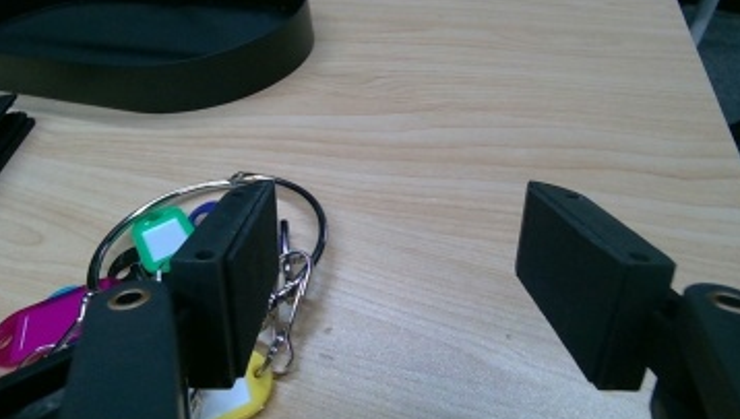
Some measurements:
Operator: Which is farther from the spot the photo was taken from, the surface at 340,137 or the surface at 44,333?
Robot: the surface at 340,137
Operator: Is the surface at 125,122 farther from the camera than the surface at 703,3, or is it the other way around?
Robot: the surface at 703,3
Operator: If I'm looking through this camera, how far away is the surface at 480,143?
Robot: 215 mm
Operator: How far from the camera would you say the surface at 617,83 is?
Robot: 244 mm
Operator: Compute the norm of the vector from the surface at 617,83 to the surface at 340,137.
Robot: 154 mm
